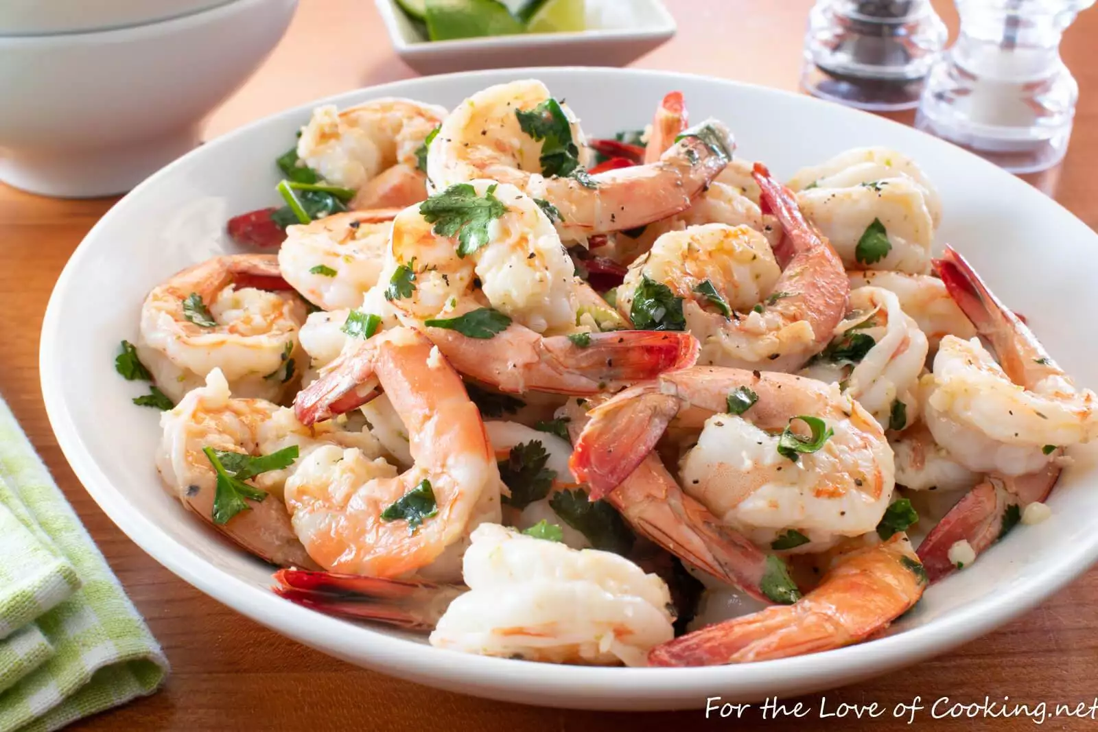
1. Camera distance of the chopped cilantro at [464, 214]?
363 millimetres from the camera.
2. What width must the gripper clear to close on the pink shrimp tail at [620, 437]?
About 15 millimetres across.
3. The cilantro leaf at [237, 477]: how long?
It comes to about 24 millimetres.
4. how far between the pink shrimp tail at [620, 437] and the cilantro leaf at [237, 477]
They're about 90 millimetres apart.
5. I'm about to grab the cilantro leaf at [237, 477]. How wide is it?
roughly 16 millimetres
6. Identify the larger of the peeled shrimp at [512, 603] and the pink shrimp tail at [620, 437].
The peeled shrimp is the bigger object.
